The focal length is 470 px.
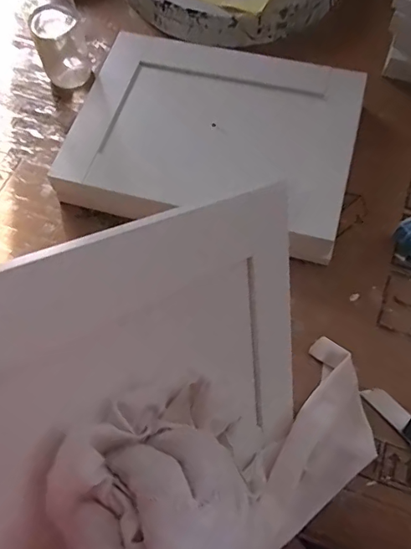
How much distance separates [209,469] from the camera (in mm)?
228

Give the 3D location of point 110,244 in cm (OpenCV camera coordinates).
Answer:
(-4.5, -1.4, 22.0)

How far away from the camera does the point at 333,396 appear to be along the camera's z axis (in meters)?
0.382

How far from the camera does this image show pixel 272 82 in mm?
516

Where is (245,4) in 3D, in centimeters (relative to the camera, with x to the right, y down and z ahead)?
(4.8, -32.3, 57.3)

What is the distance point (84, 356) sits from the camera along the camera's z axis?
22.4cm

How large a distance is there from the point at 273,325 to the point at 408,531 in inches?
7.78

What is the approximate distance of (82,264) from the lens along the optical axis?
0.696 ft

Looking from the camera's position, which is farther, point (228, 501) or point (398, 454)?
point (398, 454)

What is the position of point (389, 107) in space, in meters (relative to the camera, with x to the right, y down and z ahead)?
(0.207, -0.188, 0.539)

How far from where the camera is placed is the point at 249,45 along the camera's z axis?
584 millimetres

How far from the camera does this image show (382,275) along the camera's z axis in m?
0.458

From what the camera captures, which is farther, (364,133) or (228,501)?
(364,133)

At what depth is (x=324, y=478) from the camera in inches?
14.32

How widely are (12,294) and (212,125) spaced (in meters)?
0.361

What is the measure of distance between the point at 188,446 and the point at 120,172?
321mm

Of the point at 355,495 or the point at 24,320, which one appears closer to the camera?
the point at 24,320

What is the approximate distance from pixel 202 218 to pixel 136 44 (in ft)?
1.201

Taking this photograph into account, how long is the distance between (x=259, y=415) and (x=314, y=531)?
110 millimetres

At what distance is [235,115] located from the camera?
50.7 centimetres

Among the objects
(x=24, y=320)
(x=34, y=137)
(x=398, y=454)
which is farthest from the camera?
(x=34, y=137)

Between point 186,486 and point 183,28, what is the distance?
535mm

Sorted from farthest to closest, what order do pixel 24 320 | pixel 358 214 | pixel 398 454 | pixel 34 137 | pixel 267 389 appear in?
pixel 34 137
pixel 358 214
pixel 398 454
pixel 267 389
pixel 24 320
